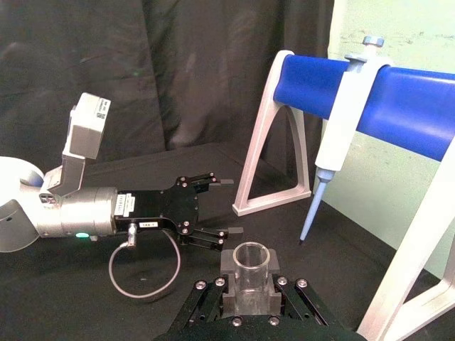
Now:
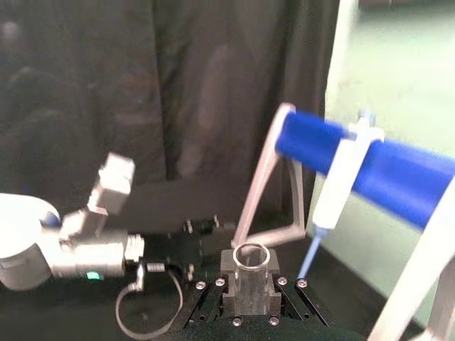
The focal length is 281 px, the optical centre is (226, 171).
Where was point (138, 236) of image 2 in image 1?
[129, 195]
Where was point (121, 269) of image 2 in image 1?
[111, 228]
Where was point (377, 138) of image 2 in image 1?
[385, 64]
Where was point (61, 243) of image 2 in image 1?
[43, 200]
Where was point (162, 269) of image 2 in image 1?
[155, 226]
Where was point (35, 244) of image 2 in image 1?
[14, 201]
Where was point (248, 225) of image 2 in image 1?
[249, 185]
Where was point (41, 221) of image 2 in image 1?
[23, 180]
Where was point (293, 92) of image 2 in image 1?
[294, 48]
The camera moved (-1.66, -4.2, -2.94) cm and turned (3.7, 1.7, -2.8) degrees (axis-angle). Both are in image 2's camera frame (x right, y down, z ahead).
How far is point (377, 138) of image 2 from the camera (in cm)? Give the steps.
In image 1: (385, 64)
Lens distortion: small
With the camera's turn undone = (385, 64) rotated by (-3.7, -1.7, 2.8) degrees = (375, 93)
Disparity in y = 93 - 138 = -45 px
Pixels from centre = 93 - 171 = -78 px
Depth = (focal length × move down - pixels from centre × move ahead) / disparity = (281 × (-4.2) - (-78) × (-2.94)) / (-45) = (-1180.2 - 229.32) / (-45) = -1409.52 / (-45) = 31.3 cm
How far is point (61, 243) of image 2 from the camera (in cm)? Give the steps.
In image 1: (43, 200)
Lens distortion: small
With the camera's turn undone = (43, 200) rotated by (-3.7, -1.7, 2.8) degrees = (28, 210)
Disparity in x = 28 - 61 = -33 px
Pixels from centre = 28 - 226 = -198 px
Depth = (focal length × move right - pixels from centre × move ahead) / disparity = (281 × (-1.66) - (-198) × (-2.94)) / (-33) = (-466.46 - 582.12) / (-33) = -1048.58 / (-33) = 31.8 cm
